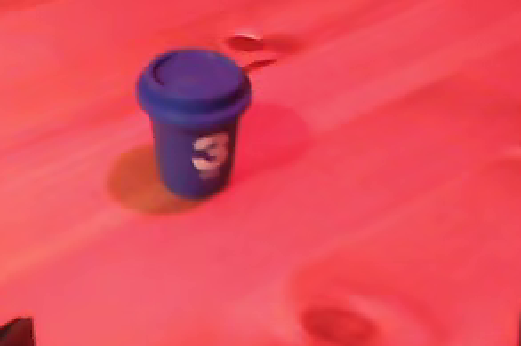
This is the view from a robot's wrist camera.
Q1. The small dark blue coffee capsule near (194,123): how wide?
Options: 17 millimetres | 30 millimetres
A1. 30 millimetres

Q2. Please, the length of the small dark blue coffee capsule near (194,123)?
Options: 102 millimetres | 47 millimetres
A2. 47 millimetres

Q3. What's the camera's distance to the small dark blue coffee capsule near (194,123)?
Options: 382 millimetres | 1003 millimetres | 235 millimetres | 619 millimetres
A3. 235 millimetres

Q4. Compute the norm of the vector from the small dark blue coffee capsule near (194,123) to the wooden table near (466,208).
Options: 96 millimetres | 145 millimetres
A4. 96 millimetres

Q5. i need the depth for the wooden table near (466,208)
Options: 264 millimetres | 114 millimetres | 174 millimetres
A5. 264 millimetres

